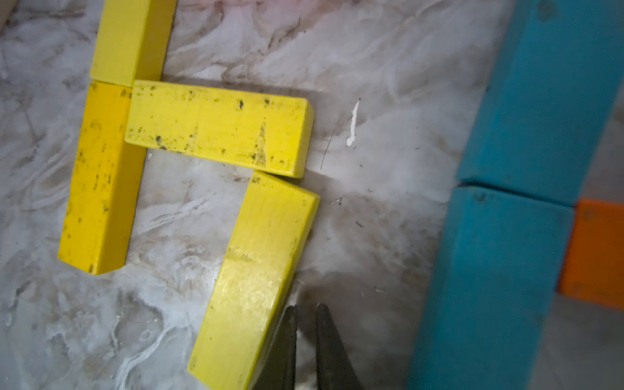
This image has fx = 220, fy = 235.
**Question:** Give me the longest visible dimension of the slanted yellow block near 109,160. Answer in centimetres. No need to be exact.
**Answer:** 9 cm

